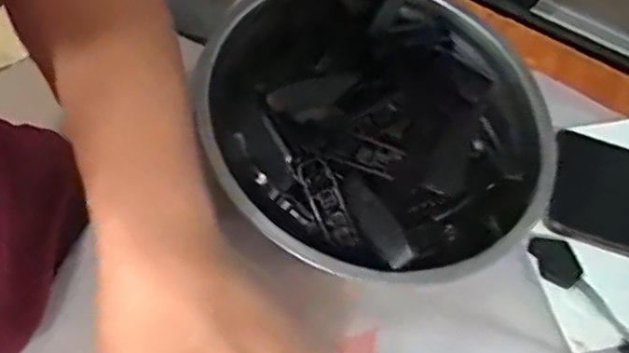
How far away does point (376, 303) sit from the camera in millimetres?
364

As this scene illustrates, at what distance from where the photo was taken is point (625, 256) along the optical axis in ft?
1.409

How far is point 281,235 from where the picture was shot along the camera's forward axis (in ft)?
1.073

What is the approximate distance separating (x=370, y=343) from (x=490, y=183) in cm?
10.9

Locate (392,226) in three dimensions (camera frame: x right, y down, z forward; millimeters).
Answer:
(37, 26, 325)

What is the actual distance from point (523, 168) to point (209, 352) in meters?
0.229

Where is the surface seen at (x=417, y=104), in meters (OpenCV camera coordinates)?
(0.055, -0.039, 0.375)

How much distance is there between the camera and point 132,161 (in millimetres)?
258

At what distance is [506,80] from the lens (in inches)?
16.30

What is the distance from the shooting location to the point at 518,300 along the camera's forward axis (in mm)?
401

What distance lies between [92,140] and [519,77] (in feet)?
0.880

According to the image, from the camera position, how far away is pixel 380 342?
364 millimetres

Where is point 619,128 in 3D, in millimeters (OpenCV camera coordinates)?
(201, -30, 472)

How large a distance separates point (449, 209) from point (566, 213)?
0.373 ft

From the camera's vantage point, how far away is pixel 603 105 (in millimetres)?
494

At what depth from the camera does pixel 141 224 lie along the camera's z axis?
0.247 meters
